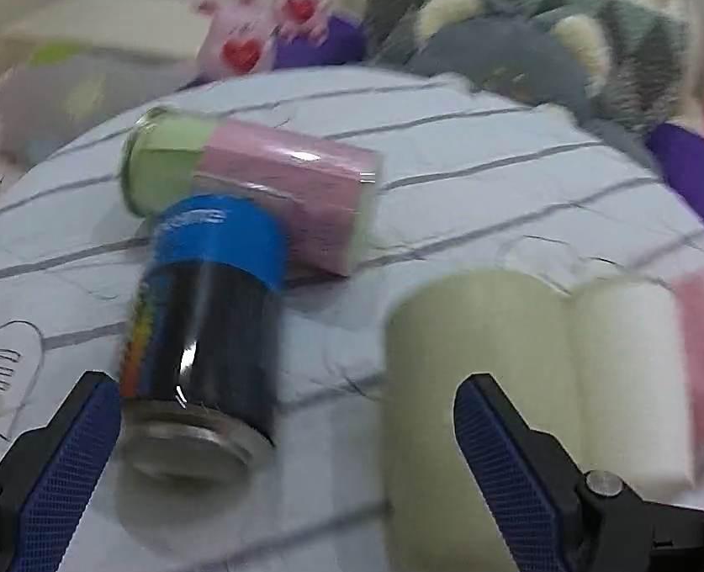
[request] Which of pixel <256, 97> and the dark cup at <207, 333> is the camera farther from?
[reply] pixel <256, 97>
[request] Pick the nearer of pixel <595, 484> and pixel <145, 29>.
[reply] pixel <595, 484>
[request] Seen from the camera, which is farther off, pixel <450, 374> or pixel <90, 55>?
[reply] pixel <90, 55>
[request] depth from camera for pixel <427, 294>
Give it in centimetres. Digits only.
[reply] 19.2
